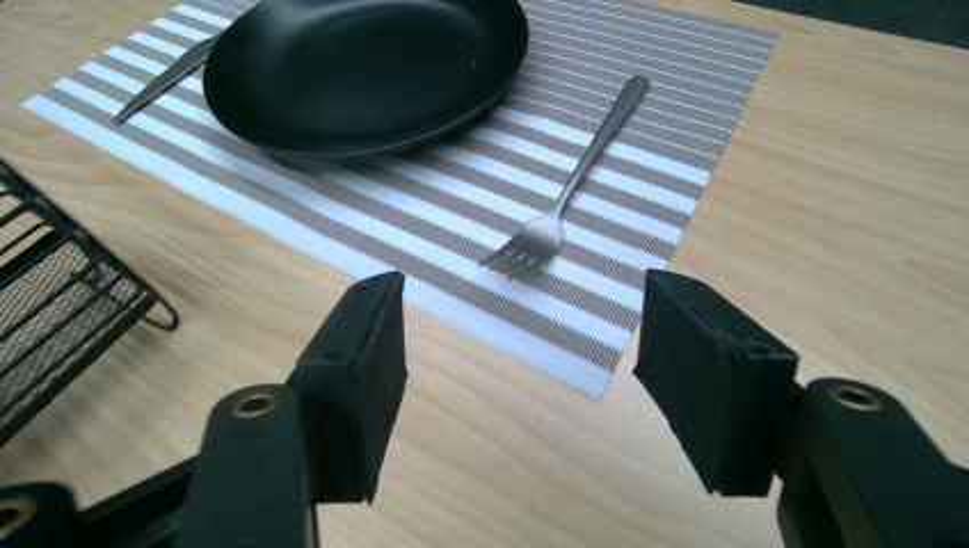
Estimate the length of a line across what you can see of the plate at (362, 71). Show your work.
Real span ≈ 19.5 cm
Edge pixels: (204, 79), (510, 79)
Span in pixels = 510 - 204 = 306 px
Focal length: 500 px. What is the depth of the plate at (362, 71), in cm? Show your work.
Distance from the camera = focal length × real span / span in pixels = 500 × 19.5 / 306 = 31.9 cm
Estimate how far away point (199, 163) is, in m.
0.310
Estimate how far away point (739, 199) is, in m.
0.265
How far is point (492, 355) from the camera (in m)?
0.227
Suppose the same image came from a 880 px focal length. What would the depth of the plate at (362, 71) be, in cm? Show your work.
Distance from the camera = focal length × real span / span in pixels = 880 × 19.5 / 306 = 56.1 cm
